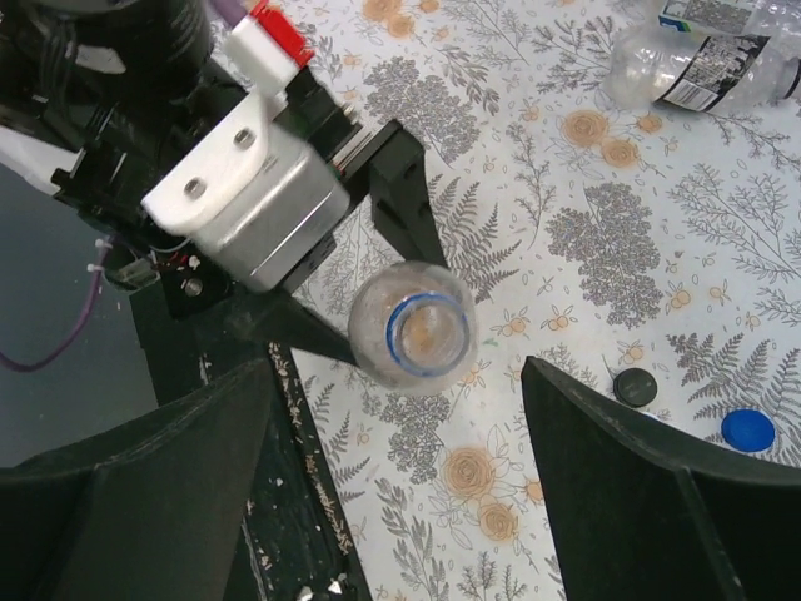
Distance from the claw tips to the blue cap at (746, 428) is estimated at 32 cm.
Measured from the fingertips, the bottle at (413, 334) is 4 cm away.
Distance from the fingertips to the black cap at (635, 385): 29 cm.
